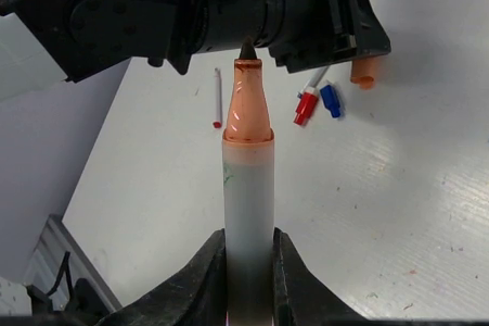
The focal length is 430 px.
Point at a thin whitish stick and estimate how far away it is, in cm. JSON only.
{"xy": [219, 102], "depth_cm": 55.0}
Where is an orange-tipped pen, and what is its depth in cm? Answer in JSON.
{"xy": [248, 201], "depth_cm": 11.9}
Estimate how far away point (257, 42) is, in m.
0.299
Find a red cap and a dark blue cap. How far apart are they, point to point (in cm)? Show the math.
Red cap: pixel (304, 109), depth ≈ 44.2 cm
Dark blue cap: pixel (330, 98), depth ≈ 42.2 cm
Difference across the image ≈ 2.5 cm
Depth difference = 44.2 - 42.2 = 2.0 cm
Straight-line distance = √(difference across the image² + depth difference²) = √(2.5² + 2.0²) = 3.2 cm
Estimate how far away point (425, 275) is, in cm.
33.6
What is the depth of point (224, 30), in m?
0.268
